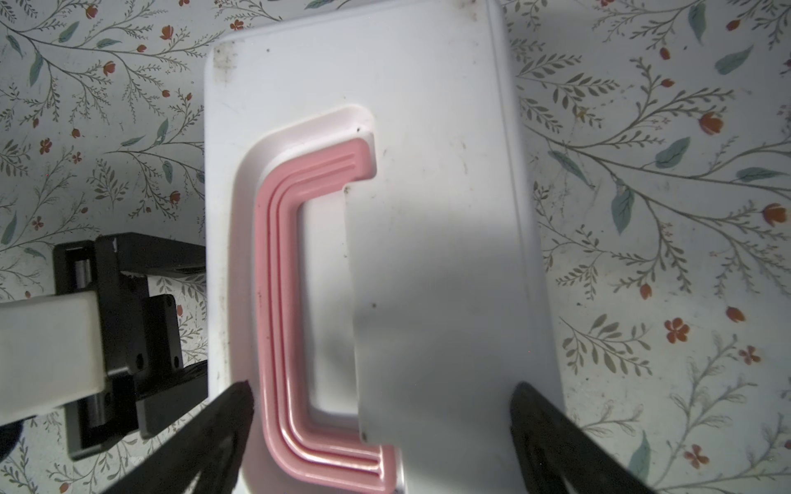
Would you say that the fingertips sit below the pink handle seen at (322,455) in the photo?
no
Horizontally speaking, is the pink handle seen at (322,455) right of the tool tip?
no
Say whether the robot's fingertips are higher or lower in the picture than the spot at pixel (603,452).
higher
